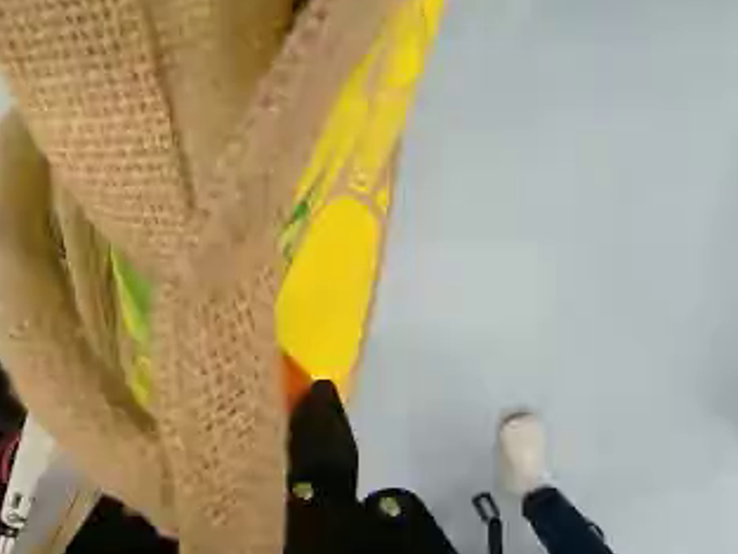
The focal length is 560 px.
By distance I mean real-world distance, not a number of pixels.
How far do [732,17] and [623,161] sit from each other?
341 millimetres

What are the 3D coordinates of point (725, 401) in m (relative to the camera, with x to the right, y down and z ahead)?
(0.983, 0.350, 1.805)

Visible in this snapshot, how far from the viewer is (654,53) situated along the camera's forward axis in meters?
1.28

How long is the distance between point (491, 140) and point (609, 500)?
1.21 meters

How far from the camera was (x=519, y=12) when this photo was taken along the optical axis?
45.68 inches

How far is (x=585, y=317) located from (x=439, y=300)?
0.40 metres

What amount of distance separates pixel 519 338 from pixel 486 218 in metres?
0.35

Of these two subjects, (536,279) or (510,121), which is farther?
(536,279)

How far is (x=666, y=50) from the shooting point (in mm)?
1288

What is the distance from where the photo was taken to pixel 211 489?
117 millimetres

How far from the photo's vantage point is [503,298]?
1.43 metres

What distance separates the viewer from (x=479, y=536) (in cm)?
175.7

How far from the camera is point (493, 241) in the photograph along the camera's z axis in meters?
1.36

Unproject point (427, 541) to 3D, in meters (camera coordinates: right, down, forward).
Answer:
(0.011, 0.054, 0.121)

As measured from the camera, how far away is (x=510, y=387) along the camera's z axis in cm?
155.4

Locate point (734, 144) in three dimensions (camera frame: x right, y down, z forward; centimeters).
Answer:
(81.2, -30.3, 144.1)

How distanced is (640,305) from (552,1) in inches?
30.97

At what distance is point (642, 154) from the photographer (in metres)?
1.38

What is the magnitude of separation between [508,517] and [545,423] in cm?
33.0
